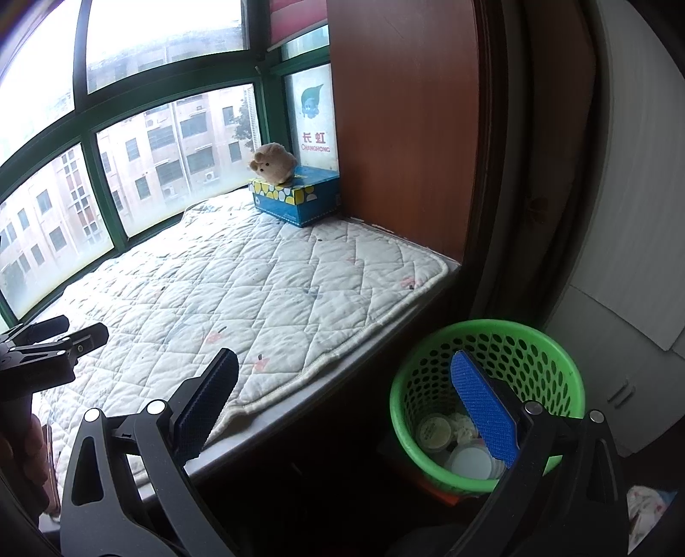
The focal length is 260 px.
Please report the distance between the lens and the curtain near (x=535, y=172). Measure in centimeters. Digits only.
46.6
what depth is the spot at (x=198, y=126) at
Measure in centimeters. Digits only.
66.2
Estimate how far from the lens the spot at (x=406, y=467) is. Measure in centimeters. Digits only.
39.7
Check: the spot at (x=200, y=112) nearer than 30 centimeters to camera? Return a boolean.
false
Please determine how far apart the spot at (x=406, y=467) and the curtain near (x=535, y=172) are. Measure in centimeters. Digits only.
69.9
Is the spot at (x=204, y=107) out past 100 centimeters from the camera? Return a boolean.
false
